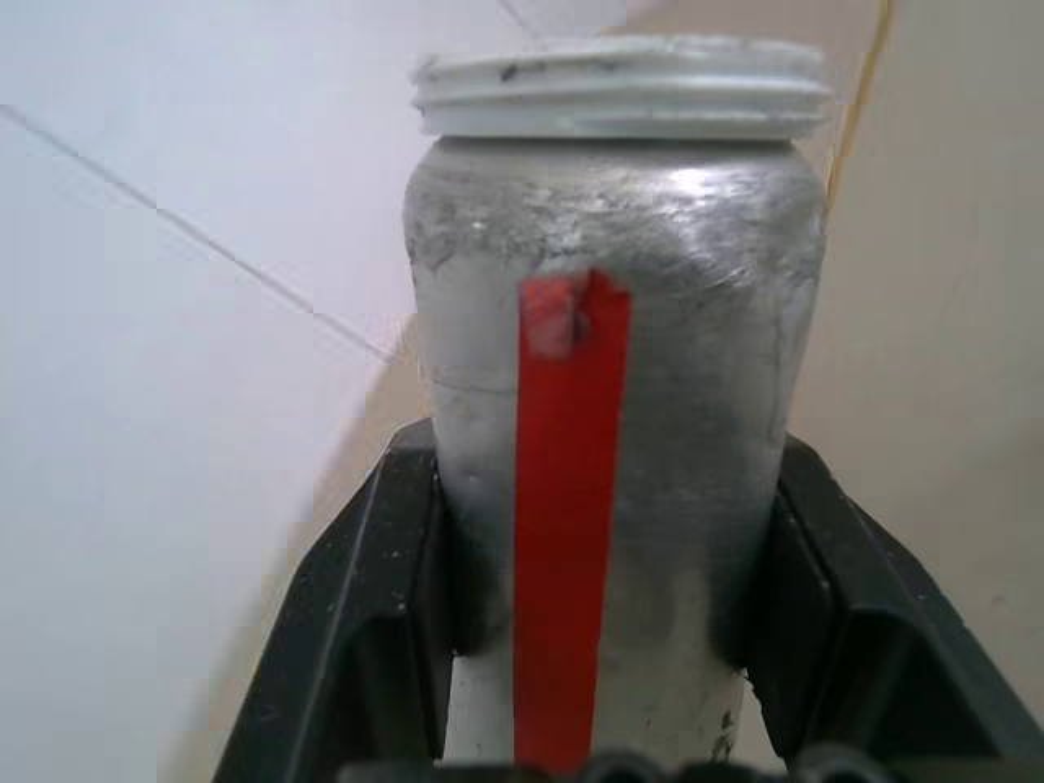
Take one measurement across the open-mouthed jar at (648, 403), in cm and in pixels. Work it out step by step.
Actual size ≈ 3.7 cm
Edge pixels: (429, 399), (787, 406)
Size in pixels = sqrt((787 - 429)^2 + (406 - 399)^2) = 358 px
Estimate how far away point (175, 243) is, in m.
0.561
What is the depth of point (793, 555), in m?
0.065
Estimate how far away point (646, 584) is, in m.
0.066
